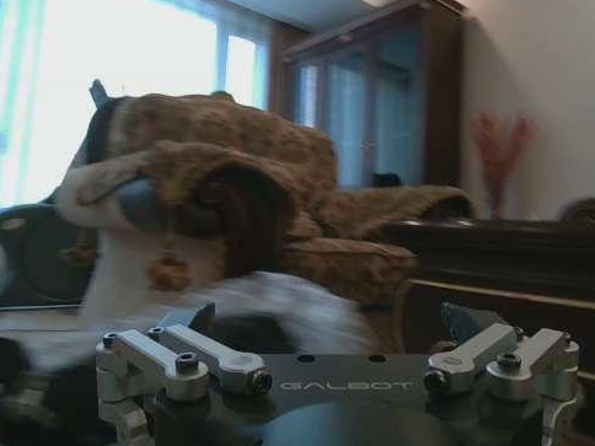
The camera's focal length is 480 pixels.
Tell me: the surface at column 515, row 246 or the surface at column 272, row 213, which is nearer the camera?
the surface at column 515, row 246
If I'm looking through this camera, how far away is the surface at column 317, row 178? Report lengths in metres.
2.06 m
Guess how far the surface at column 7, row 85 is from the lens. Report lengths in metres.
3.02 m
How far does the camera sit from the surface at column 429, row 70? Report lengths in metres.
3.01 m
Which is at a greater distance from the camera, the surface at column 245, row 127 or the surface at column 334, row 81?
the surface at column 334, row 81
How far from the surface at column 429, row 70 is the surface at column 272, row 213? Report lengths in metres.
2.25 m
